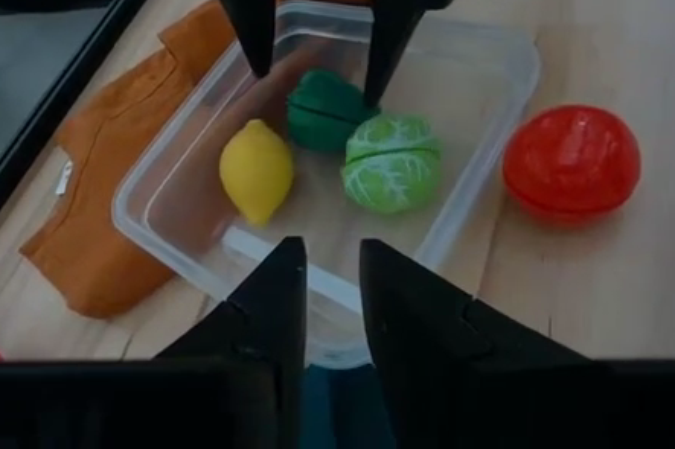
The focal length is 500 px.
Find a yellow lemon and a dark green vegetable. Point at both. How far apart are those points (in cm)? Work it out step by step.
Yellow lemon: pixel (256, 157), depth ≈ 27.9 cm
Dark green vegetable: pixel (326, 111), depth ≈ 27.7 cm
Offset in the image plane ≈ 4.7 cm
Depth offset = 27.9 - 27.7 = 0.2 cm
Distance = √(offset in the image plane² + depth offset²) = √(4.7² + 0.2²) = 4.7 cm
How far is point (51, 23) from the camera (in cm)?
264.0
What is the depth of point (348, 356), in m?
0.171
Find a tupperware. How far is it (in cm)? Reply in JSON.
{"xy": [465, 76], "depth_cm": 30.5}
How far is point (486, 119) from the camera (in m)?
0.281
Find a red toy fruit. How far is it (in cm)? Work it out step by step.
Pixel: (570, 168)
Edge pixels: (571, 105), (571, 224)
Size in the image = 224 - 105 = 119 px
True size ≈ 5.3 cm
Depth = focal length × true size / size in the image = 500 × 5.3 / 119 = 22.3 cm
